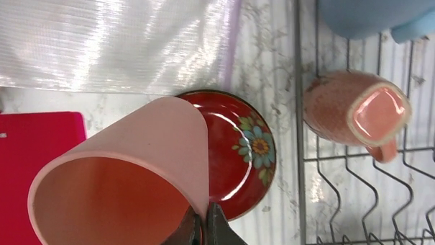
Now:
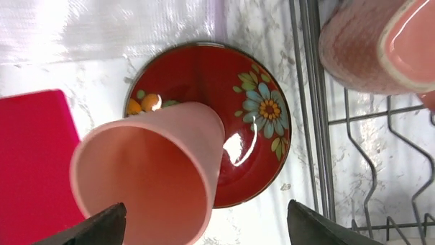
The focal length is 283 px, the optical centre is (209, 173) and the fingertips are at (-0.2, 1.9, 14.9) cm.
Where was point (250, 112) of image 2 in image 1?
[244, 147]
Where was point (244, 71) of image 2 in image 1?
[243, 116]
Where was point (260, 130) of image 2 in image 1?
[251, 161]
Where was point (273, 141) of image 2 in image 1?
[261, 171]
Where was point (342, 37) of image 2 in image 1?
[320, 103]
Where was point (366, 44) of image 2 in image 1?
[339, 112]
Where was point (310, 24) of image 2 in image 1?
[295, 87]
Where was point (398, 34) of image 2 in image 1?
[359, 110]
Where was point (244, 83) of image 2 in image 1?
[242, 125]
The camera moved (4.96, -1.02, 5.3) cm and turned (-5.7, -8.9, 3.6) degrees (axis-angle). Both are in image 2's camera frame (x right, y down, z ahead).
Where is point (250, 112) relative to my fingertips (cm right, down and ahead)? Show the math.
Same point in image 1: (244, 147)
Lens distortion: small
Corrected for the turn = (244, 147) rotated by (5.7, 8.9, -3.6) degrees = (288, 113)
Parallax in x = 288 - 250 = 38 px
Pixels from centre = 288 - 209 = 79 px
Depth = (focal length * move right - pixels from centre * move ahead) / parallax = (283 * 4.96 - 79 * 5.3) / 38 = (1403.68 - 418.7) / 38 = 984.98 / 38 = 25.9 cm
Right of the camera = (x - centre x) * depth / focal length = (250 - 209) * 25.9 / 283 = 3.8 cm
Down from the camera = (y - centre y) * depth / focal length = (112 - 173) * 25.9 / 283 = -5.6 cm
From the fingertips = (right, down, depth) - fingertips = (3.8, -5.6, 25.9) - (-0.2, 1.9, 14.9) = (4.0, -7.5, 11.0) cm
Is that point where the fingertips would close? no
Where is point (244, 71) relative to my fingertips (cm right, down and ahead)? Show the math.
Same point in image 1: (243, 116)
Lens distortion: small
Corrected for the turn = (243, 116) rotated by (5.7, 8.9, -3.6) degrees = (286, 80)
Parallax in x = 286 - 244 = 42 px
Pixels from centre = 286 - 209 = 77 px
Depth = (focal length * move right - pixels from centre * move ahead) / parallax = (283 * 4.96 - 77 * 5.3) / 42 = (1403.68 - 408.1) / 42 = 995.58 / 42 = 23.7 cm
Right of the camera = (x - centre x) * depth / focal length = (244 - 209) * 23.7 / 283 = 2.9 cm
Down from the camera = (y - centre y) * depth / focal length = (71 - 173) * 23.7 / 283 = -8.5 cm
From the fingertips = (right, down, depth) - fingertips = (2.9, -8.5, 23.7) - (-0.2, 1.9, 14.9) = (3.1, -10.4, 8.8) cm
Is that point where the fingertips would close? no
